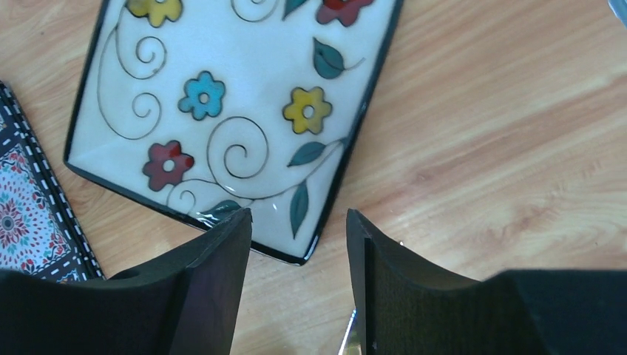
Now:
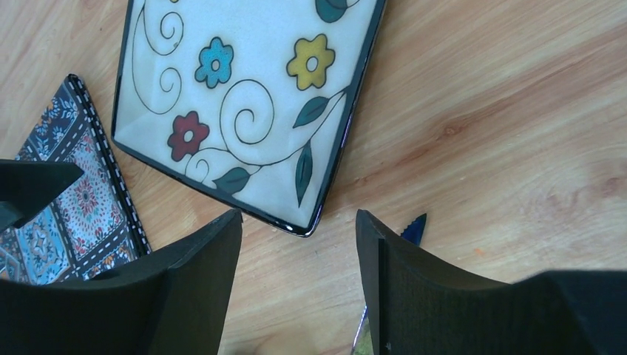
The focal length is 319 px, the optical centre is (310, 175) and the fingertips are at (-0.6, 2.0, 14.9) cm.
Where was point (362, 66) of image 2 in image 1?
[358, 121]
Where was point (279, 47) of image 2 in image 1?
[275, 92]
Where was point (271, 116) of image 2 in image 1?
[265, 154]
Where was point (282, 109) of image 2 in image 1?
[277, 148]
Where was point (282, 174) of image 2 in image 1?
[275, 209]
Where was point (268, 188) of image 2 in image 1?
[261, 220]
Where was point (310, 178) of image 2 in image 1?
[306, 212]
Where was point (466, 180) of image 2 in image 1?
[432, 216]
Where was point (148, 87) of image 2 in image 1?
[117, 110]
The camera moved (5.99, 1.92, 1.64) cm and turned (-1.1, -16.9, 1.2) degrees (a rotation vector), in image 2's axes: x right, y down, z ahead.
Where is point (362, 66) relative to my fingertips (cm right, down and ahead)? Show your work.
Same point in image 1: (358, 121)
Lens distortion: small
With the camera's turn undone = (358, 121) rotated by (1.1, 16.9, -1.2) degrees = (461, 107)
Parallax in x = 461 - 362 = 99 px
Pixels from centre = 461 - 310 = 151 px
Depth = (focal length * move right - pixels from centre * move ahead) / parallax = (319 * 5.99 - 151 * 1.64) / 99 = (1910.81 - 247.64) / 99 = 1663.17 / 99 = 16.8 cm
Right of the camera = (x - centre x) * depth / focal length = (362 - 310) * 16.8 / 319 = 2.7 cm
Down from the camera = (y - centre y) * depth / focal length = (66 - 175) * 16.8 / 319 = -5.7 cm
Offset = (right, down, depth) - fingertips = (2.7, -5.7, 16.8) - (-0.6, 2.0, 14.9) = (3.3, -7.7, 1.9) cm
Is that point where the fingertips would close? no
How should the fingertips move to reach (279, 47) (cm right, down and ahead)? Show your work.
Same point in image 1: (275, 92)
Lens distortion: small
With the camera's turn undone = (275, 92) rotated by (1.1, 16.9, -1.2) degrees = (368, 84)
Parallax in x = 368 - 279 = 89 px
Pixels from centre = 368 - 310 = 58 px
Depth = (focal length * move right - pixels from centre * move ahead) / parallax = (319 * 5.99 - 58 * 1.64) / 89 = (1910.81 - 95.12) / 89 = 1815.69 / 89 = 20.4 cm
Right of the camera = (x - centre x) * depth / focal length = (279 - 310) * 20.4 / 319 = -2.0 cm
Down from the camera = (y - centre y) * depth / focal length = (47 - 175) * 20.4 / 319 = -8.2 cm
Offset = (right, down, depth) - fingertips = (-2.0, -8.2, 20.4) - (-0.6, 2.0, 14.9) = (-1.4, -10.2, 5.5) cm
Is that point where the fingertips would close? no
